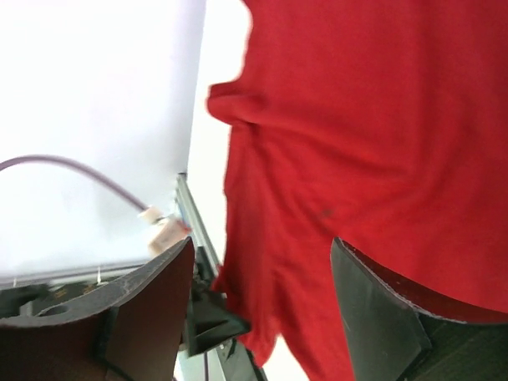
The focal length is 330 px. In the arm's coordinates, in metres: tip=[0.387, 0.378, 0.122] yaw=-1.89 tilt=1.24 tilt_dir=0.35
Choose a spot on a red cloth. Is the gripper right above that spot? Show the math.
Red cloth: at (379, 116)
Where the gripper would land: (408, 232)
Error right in the image ≈ -0.020 m
Error up in the image ≈ 0.074 m
Image right, in the arm's axes = (cos(yaw), sin(yaw)) = (cos(-1.89), sin(-1.89)) = (-0.314, -0.949)
Image up, in the arm's axes = (-sin(yaw), cos(yaw)) = (0.949, -0.314)
Move = error right × image right + error up × image up = -0.020 × (-0.314, -0.949) + 0.074 × (0.949, -0.314) = (0.077, -0.004) m
New position = tip + move = (0.387, 0.378) + (0.077, -0.004) = (0.464, 0.374) m
Distance to move = √(0.077² + (-0.004)²) = 0.077 m
Lined up (within 0.02 m)? 0.077 ≥ 0.02, so no
